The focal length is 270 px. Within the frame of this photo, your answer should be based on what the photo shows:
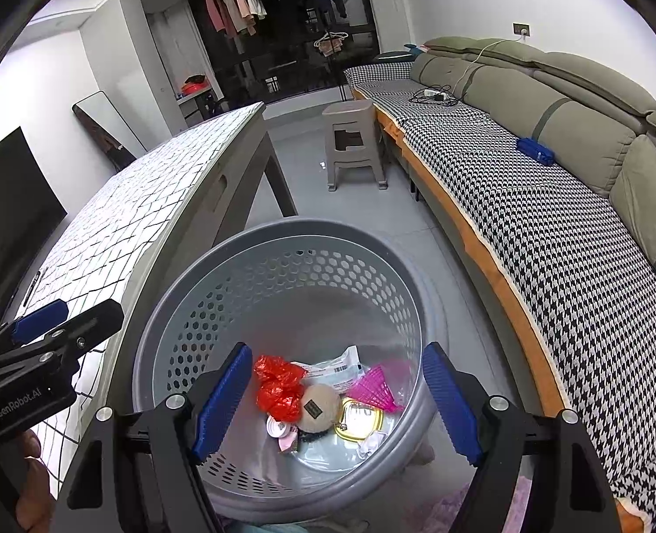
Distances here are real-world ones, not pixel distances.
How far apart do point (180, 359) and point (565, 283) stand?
663mm

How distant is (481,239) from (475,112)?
1.031 metres

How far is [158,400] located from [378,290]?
0.766ft

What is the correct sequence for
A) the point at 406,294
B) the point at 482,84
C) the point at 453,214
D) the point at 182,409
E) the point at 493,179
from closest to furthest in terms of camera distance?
1. the point at 182,409
2. the point at 406,294
3. the point at 493,179
4. the point at 453,214
5. the point at 482,84

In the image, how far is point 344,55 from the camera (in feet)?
8.787

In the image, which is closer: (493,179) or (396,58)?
(493,179)

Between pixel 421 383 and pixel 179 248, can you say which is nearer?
pixel 421 383

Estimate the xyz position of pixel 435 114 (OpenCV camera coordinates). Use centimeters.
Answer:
(54.2, -78.9, 114.9)

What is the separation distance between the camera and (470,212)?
25.89 inches

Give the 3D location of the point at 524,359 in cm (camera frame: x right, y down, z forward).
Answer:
(46.4, 21.3, 48.4)

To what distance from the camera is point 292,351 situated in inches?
14.85

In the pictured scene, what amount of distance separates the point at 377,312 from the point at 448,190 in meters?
0.644

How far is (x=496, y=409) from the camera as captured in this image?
0.062m

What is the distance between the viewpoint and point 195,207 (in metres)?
0.352

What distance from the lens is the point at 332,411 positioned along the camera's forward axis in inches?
12.79

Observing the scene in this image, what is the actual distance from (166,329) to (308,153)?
223.3 centimetres

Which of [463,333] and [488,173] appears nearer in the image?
[488,173]

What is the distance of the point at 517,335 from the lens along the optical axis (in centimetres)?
48.4

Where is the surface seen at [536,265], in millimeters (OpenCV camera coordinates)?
(438, -9, 445)

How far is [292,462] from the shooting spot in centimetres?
31.3

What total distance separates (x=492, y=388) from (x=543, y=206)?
22.15 inches

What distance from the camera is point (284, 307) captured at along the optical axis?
337 mm

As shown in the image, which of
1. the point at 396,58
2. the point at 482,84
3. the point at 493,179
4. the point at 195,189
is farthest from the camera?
the point at 396,58
